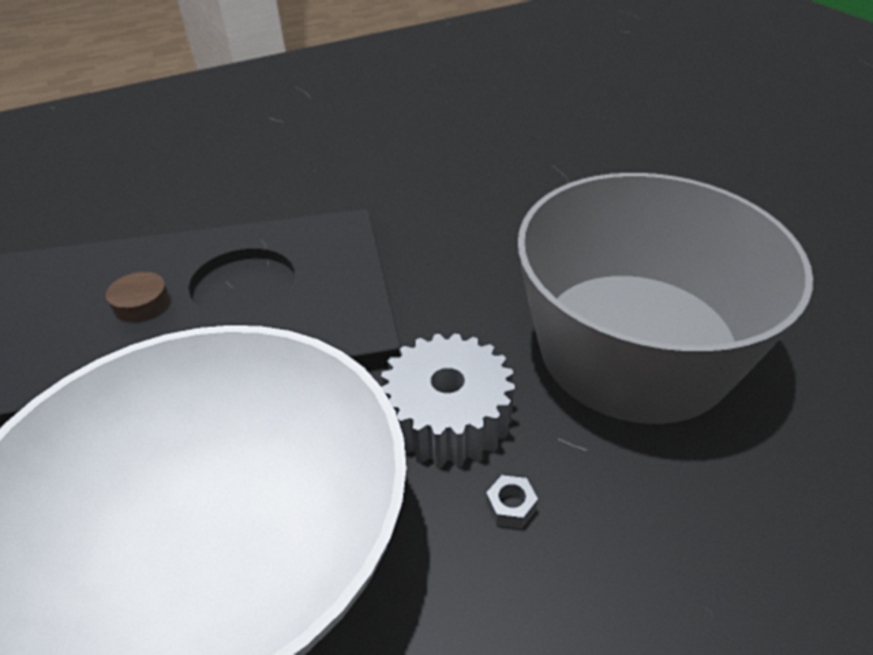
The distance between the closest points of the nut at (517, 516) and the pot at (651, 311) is 4.7 centimetres.
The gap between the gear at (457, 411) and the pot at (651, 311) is 1.8 centimetres.
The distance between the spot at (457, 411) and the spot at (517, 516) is 4.5 centimetres.
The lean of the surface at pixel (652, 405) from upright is 15°.
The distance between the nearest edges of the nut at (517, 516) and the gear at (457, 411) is 1.5 centimetres.
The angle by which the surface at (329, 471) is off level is 42°.
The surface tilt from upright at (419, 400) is 90°.
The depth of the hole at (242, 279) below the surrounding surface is 0.7 centimetres.
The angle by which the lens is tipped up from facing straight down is 46°.
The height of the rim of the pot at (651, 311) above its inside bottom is 5.1 centimetres.
